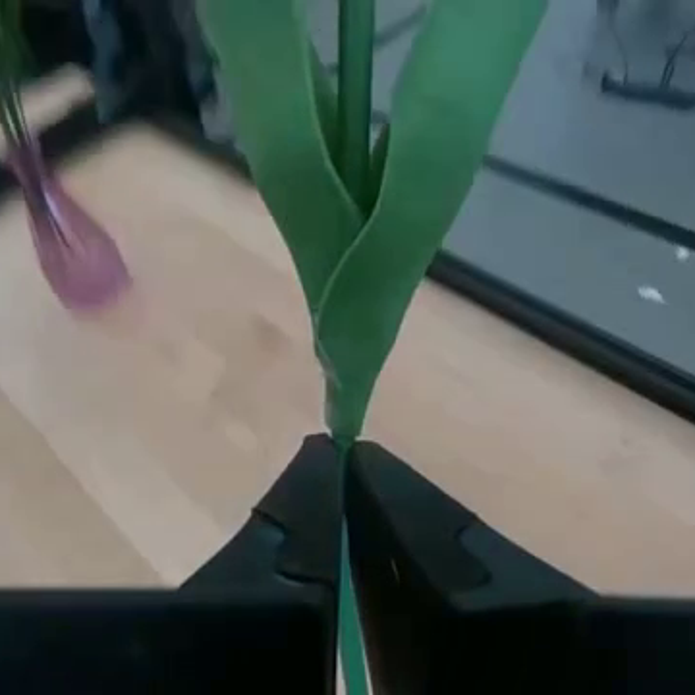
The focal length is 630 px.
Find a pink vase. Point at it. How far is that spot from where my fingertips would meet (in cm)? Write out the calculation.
Where the fingertips would meet: at (349, 459), depth: about 10.9 cm
Pink vase: at (76, 248), depth: about 51.8 cm
Ahead = object depth - fingertip depth = 51.8 - 10.9 = 40.9 cm
Right of the fingertips: about -18.7 cm
Down from the fingertips: about -10.6 cm
Total distance = sqrt(ahead^2 + right^2 + down^2) = sqrt(40.9^2 + (-18.7)^2 + (-10.6)^2) = 46.2 cm
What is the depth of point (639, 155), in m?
1.862
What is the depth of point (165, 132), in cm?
70.9
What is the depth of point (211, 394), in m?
0.470
